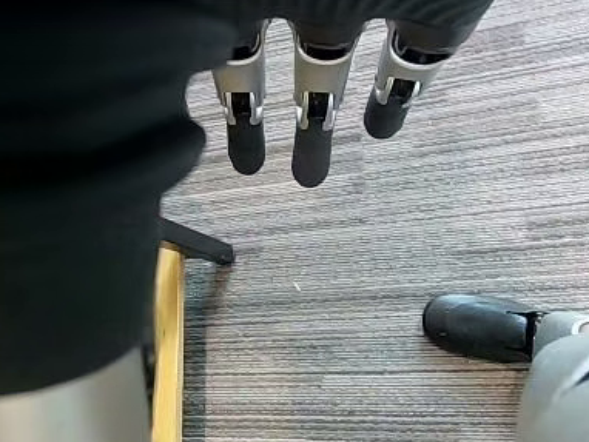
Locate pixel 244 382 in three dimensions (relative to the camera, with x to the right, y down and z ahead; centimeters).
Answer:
(-6.1, 19.6, 58.3)

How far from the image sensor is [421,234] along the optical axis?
55.4 centimetres

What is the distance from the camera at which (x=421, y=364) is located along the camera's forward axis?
1.750 ft

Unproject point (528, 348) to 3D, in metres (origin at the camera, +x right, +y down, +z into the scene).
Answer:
(0.235, 0.127, 0.490)

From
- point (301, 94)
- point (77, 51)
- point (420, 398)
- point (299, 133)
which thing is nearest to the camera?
point (77, 51)

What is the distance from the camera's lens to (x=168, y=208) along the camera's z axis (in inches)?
25.61

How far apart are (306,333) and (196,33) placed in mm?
543

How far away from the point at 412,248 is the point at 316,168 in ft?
1.288

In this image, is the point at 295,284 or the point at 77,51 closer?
the point at 77,51

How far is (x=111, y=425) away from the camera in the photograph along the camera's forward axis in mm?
63

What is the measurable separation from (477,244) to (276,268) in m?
0.238

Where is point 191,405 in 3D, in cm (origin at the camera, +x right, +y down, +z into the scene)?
(-12.8, 22.9, 59.7)

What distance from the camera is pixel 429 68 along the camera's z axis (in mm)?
131

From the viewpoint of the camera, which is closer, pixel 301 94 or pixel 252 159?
pixel 301 94

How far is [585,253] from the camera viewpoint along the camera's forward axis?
508 mm

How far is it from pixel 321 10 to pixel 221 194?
1.858 feet

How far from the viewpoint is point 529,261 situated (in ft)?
1.707

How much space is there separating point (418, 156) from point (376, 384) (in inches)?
10.61

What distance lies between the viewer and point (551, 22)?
55.2 cm

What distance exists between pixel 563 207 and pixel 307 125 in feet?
1.497

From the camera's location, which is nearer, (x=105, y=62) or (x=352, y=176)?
(x=105, y=62)

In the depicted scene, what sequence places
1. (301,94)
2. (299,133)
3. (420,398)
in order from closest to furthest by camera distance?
1. (301,94)
2. (299,133)
3. (420,398)

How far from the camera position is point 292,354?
0.572 meters
